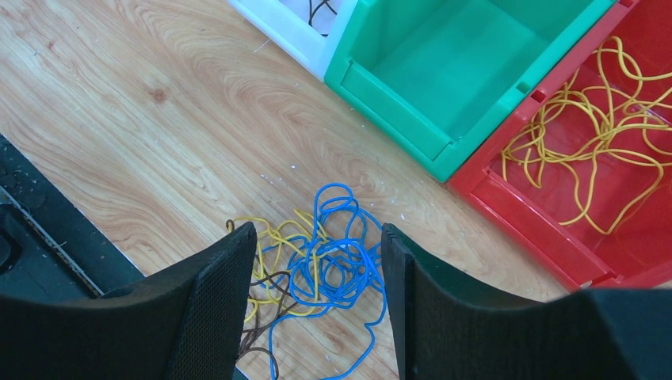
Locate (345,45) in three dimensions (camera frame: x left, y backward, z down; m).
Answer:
(-0.009, -0.240, -0.101)

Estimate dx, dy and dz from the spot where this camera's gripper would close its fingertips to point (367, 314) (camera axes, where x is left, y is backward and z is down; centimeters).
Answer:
(-3.1, -9.6, 7.2)

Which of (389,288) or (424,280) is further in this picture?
(389,288)

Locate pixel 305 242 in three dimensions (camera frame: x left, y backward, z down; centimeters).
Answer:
(2.1, -25.5, 4.1)

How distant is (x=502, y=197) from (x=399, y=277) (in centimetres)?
14.5

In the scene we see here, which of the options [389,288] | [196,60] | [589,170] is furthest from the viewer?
[196,60]

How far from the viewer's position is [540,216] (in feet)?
0.695

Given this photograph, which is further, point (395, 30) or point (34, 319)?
point (395, 30)

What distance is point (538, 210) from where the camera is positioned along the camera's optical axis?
0.213 meters

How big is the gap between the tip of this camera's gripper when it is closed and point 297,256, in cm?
11.5

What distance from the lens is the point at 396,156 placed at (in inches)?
10.84

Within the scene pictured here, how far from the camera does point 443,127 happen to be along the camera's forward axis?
27.6cm

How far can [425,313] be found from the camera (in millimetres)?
79

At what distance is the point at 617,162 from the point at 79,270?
442mm

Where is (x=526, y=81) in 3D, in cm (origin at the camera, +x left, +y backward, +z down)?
(-11.4, -20.0, -6.3)

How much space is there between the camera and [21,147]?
30.0 centimetres

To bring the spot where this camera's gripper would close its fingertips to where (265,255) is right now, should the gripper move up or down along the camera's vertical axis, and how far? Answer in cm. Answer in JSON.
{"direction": "down", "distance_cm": 3.2}

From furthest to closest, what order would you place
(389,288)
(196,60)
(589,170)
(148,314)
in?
1. (196,60)
2. (589,170)
3. (389,288)
4. (148,314)

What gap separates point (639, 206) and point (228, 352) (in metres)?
0.284

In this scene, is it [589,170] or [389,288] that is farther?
[589,170]

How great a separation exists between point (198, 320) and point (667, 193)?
0.288 m

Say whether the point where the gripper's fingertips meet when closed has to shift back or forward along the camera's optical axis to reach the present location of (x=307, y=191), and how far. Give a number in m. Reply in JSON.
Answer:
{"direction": "forward", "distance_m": 0.123}

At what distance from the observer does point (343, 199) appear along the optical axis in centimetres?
26.8

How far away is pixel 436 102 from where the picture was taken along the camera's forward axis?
0.283m

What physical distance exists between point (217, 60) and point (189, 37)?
0.040 m

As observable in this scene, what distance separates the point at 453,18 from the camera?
11.93 inches

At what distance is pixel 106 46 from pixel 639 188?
469mm
